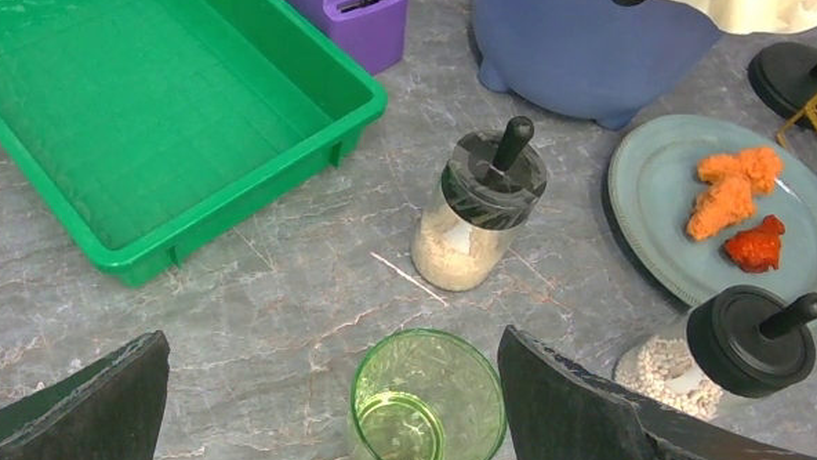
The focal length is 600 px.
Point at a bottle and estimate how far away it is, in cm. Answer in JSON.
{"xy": [489, 189], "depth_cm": 35.6}
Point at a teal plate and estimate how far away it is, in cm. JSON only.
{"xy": [656, 185], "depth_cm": 51.0}
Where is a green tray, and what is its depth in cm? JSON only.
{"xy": [167, 100], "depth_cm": 49.5}
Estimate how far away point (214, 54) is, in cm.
52.6
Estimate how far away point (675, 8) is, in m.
0.412
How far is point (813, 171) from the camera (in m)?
0.558
